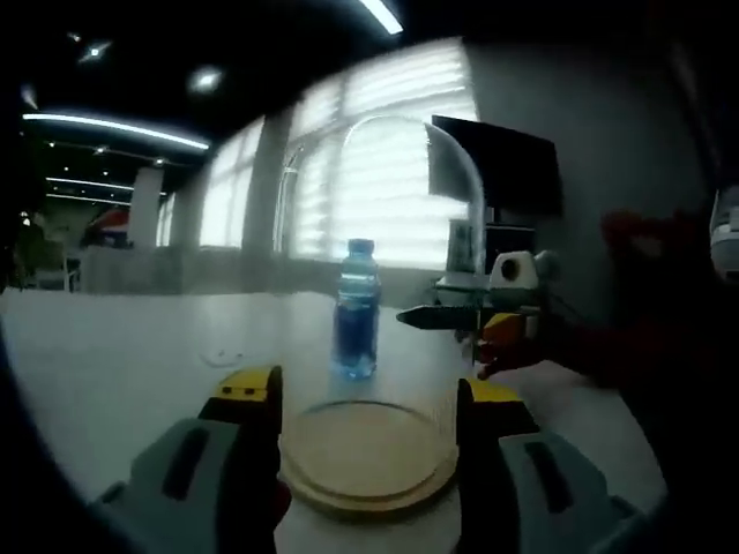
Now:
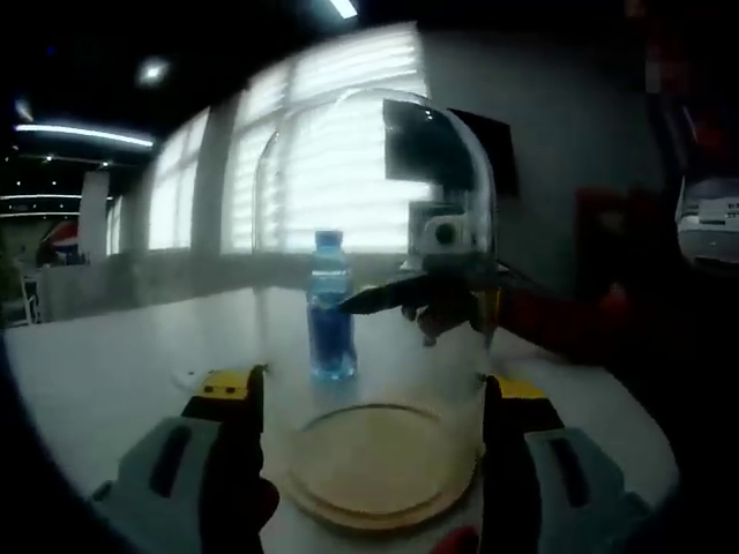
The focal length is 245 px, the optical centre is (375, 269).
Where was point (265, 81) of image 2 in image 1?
[318, 94]
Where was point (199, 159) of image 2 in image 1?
[254, 165]
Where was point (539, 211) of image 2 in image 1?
[582, 234]
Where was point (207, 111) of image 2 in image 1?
[262, 119]
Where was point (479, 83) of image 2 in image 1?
[524, 101]
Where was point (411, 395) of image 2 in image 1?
[418, 400]
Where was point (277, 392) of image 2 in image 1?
[295, 380]
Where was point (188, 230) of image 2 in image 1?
[240, 231]
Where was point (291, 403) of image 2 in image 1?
[305, 390]
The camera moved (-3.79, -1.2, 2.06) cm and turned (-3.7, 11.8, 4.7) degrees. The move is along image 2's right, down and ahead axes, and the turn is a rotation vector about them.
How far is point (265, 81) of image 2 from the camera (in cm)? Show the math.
Match in image 1: (318, 94)
Lens distortion: too large to triangulate
Depth by eye ≈ 162.6 cm
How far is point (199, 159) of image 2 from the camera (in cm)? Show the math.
Match in image 1: (254, 165)
Lens distortion: too large to triangulate
Depth by eye ≈ 201.9 cm
